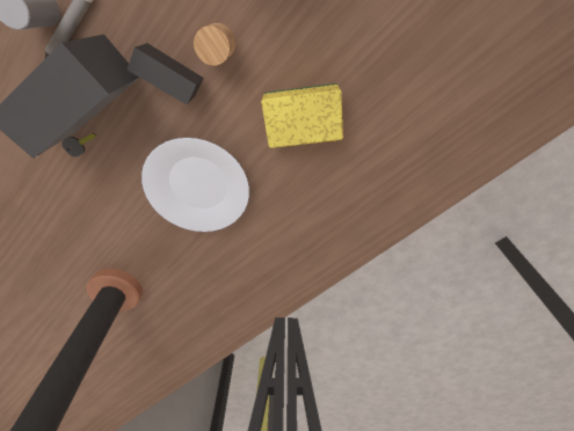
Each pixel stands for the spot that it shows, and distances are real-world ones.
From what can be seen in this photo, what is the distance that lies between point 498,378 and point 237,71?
9.073 ft

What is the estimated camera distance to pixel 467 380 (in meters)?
2.33

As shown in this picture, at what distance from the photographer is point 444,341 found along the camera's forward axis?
209.7cm

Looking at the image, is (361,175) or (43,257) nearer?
(361,175)

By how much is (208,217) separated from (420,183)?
0.32 metres

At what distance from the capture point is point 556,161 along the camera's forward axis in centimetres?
141.7

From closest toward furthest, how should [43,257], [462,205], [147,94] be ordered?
[147,94] → [43,257] → [462,205]

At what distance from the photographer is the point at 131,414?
86.1cm

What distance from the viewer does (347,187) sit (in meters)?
0.48

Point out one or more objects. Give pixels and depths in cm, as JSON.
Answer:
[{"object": "sponge", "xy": [303, 115], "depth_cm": 39.1}, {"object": "block", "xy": [165, 73], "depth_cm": 36.7}, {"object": "cylinder", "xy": [215, 43], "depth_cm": 34.6}, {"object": "key", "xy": [75, 145], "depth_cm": 45.2}, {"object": "plate", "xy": [195, 184], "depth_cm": 48.1}, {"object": "marker", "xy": [70, 20], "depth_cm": 36.1}]

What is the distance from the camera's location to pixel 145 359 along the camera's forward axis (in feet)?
2.39

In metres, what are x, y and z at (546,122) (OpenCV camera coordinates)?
(0.333, -0.120, 0.426)

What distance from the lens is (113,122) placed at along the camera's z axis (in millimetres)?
437

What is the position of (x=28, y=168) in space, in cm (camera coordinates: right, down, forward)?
(-36.9, -6.7, 47.7)

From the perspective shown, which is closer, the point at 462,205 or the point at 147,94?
the point at 147,94

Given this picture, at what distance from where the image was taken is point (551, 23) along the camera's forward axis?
36.6 centimetres

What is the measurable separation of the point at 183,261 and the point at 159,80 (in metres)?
0.30

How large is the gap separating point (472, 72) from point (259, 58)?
0.25m
